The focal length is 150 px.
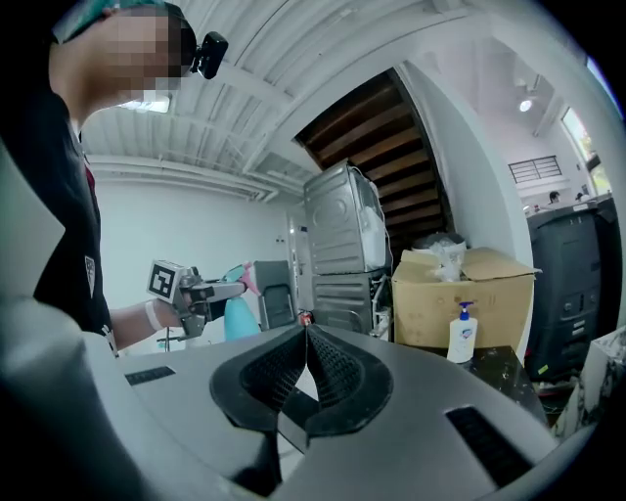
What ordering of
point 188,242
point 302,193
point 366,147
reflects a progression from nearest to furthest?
point 366,147, point 188,242, point 302,193

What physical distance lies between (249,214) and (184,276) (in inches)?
95.61

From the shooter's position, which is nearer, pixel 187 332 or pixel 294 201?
pixel 187 332

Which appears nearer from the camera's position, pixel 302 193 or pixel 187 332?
pixel 187 332

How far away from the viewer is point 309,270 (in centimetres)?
295.4

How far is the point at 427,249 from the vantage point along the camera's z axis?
1.112 meters

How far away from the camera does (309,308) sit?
2797mm

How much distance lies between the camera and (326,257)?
1.119m

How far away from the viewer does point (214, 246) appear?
6.422 feet

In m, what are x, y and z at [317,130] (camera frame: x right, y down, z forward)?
(0.065, -1.366, 1.412)

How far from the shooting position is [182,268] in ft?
0.777

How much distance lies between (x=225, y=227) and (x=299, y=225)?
4.685 ft

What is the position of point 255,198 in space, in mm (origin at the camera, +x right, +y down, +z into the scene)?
(-989, -922, 2438)

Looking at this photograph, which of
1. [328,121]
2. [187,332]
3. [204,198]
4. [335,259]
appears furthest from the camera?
[204,198]

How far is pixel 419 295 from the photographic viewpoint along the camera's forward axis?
471 mm

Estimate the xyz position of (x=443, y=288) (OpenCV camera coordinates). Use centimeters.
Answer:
(45.4, 13.1, 40.0)

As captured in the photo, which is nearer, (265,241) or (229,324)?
(229,324)

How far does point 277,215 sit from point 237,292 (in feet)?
8.814

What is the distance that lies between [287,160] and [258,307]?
2302 mm

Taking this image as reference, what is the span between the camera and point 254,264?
2172 millimetres

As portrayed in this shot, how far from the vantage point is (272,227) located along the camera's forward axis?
105.36 inches

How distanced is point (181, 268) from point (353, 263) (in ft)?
2.980

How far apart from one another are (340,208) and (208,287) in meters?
0.967
